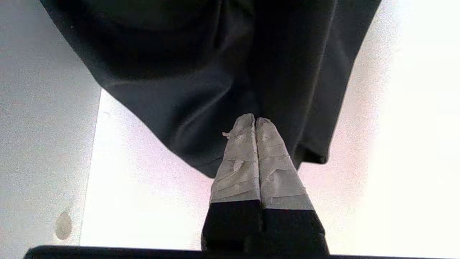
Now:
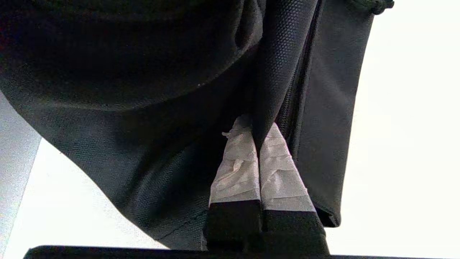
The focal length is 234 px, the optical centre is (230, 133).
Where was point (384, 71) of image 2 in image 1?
[403, 32]
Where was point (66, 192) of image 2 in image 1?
[125, 135]
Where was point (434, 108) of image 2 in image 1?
[448, 71]
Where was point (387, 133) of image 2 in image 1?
[391, 96]
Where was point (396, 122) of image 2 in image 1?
[402, 85]
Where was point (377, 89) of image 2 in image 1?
[390, 52]
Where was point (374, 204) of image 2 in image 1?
[364, 156]
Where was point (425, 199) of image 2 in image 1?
[413, 155]
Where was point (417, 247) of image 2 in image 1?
[395, 191]
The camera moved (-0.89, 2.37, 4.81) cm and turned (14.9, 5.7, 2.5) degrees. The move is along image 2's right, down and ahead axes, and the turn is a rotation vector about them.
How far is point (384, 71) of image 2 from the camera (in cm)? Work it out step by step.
Match in image 1: (403, 32)
Lens distortion: small
Corrected for the turn = (403, 32) rotated by (-14.9, -5.7, -2.5) degrees = (356, 96)
Disparity in x = 356 − 384 = -28 px
Pixels from centre = 356 − 230 = 126 px
Depth = (focal length × move right − pixels from centre × move ahead) ÷ disparity = (234 × (-0.89) − 126 × 4.81) ÷ (-28) = (-208.26 − 606.06) ÷ (-28) = -814.32 ÷ (-28) = 29.1 cm
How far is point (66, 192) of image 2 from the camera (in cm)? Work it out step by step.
Match in image 1: (125, 135)
Lens distortion: small
Corrected for the turn = (125, 135) rotated by (-14.9, -5.7, -2.5) degrees = (92, 205)
Disparity in x = 92 − 66 = 26 px
Pixels from centre = 92 − 230 = -138 px
Depth = (focal length × move right − pixels from centre × move ahead) ÷ disparity = (234 × (-0.89) − (-138) × 4.81) ÷ 26 = (-208.26 − (-663.78)) ÷ 26 = 455.52 ÷ 26 = 17.5 cm
